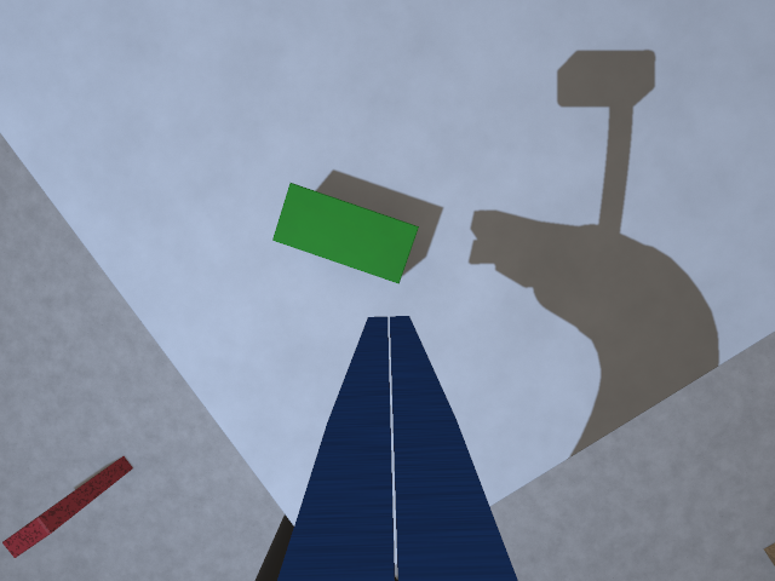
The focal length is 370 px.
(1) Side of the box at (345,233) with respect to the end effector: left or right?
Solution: Left.
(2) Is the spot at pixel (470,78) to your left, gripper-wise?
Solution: No.
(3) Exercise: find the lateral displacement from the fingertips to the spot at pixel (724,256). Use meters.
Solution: Right 0.312 m.
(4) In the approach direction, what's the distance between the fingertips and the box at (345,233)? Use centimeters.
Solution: About 13.2 cm.
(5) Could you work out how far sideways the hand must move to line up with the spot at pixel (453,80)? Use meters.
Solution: Right 0.063 m.
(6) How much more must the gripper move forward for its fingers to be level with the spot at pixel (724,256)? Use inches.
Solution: About 6.5 in.
